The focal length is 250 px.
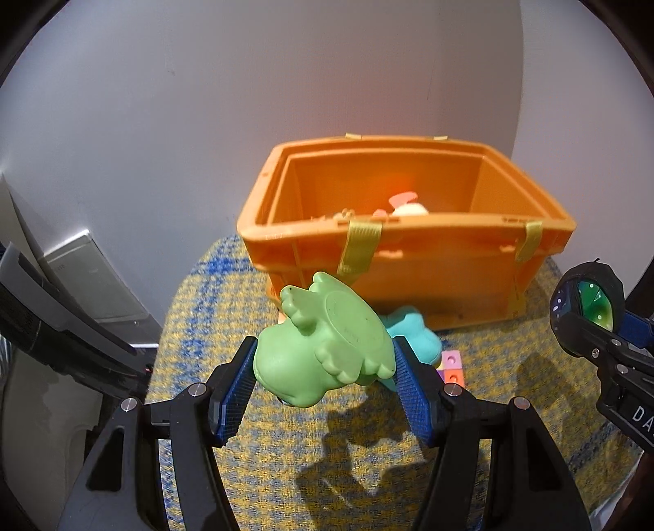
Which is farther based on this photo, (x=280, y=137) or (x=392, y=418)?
(x=280, y=137)

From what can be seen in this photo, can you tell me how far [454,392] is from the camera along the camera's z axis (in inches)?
2.72

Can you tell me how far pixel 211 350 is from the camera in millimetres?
240

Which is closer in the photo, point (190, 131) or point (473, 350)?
point (473, 350)

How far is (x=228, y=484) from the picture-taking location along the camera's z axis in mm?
146

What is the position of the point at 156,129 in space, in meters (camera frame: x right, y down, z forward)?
(-0.261, -0.235, 0.280)

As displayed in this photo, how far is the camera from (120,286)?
20.07 inches

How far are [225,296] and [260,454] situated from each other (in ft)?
0.608

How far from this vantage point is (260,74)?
255 mm

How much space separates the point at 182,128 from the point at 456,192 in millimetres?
432

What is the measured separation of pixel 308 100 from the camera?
0.963ft

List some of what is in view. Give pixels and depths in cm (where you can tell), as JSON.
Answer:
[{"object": "light green rubber animal toy", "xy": [327, 347], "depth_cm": 8.9}, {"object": "turquoise toy", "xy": [416, 331], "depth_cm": 19.9}, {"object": "orange crate", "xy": [449, 286], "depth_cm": 22.2}, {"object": "grey appliance", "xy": [94, 286]}]

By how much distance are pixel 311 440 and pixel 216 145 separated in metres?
0.402

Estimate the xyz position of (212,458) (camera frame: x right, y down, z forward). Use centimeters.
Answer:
(-3.0, 4.9, 5.0)

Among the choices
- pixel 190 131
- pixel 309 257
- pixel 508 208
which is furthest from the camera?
pixel 190 131

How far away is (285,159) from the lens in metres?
0.281

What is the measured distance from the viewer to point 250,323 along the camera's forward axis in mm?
259

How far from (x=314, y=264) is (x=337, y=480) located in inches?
6.90
